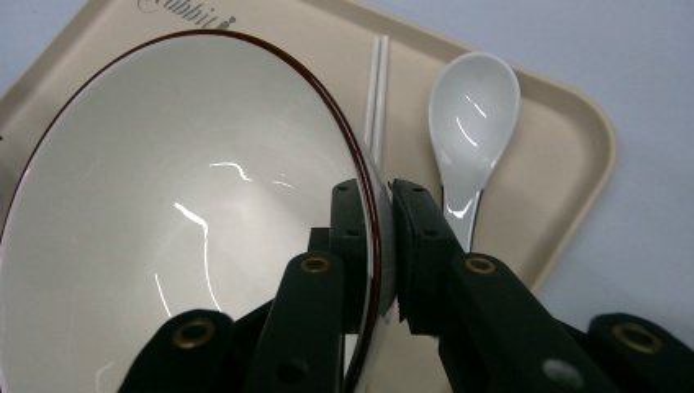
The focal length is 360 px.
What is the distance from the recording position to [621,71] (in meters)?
0.18

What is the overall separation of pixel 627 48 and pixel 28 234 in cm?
28.7

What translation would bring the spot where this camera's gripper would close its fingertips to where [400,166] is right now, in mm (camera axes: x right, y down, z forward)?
(20, -23, 78)

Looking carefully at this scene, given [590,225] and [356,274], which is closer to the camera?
[356,274]

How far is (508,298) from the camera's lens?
6.1cm

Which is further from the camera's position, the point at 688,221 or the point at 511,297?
the point at 688,221

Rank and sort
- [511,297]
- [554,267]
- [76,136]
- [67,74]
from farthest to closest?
[67,74]
[554,267]
[76,136]
[511,297]

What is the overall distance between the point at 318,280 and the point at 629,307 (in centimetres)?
15.3

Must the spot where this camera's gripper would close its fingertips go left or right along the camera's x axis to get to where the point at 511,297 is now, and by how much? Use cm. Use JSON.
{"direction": "right", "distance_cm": 2.0}

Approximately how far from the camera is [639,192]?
0.16 meters

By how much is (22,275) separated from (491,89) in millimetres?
215

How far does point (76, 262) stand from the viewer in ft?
0.51

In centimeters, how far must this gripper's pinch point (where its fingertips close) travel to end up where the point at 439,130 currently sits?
8.7

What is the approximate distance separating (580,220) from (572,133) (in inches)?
1.79

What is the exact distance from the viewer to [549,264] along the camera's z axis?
154 mm

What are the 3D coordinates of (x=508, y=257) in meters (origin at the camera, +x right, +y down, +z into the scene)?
(0.075, 0.029, 0.164)

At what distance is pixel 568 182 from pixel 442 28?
0.11m

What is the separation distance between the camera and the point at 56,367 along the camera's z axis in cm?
13.4

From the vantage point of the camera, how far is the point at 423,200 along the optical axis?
0.10 metres

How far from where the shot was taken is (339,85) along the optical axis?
0.706 ft

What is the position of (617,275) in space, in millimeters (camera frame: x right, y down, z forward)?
(118, 35, 154)

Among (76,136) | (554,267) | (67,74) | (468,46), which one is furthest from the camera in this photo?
(67,74)

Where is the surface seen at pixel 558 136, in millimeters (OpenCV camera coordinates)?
(105, -29, 174)

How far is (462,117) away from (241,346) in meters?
0.15

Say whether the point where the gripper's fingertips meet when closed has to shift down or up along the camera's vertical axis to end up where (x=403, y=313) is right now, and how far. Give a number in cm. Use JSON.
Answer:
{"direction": "down", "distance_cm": 2.1}

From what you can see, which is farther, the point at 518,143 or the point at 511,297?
the point at 518,143

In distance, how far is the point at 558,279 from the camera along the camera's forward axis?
0.16 metres
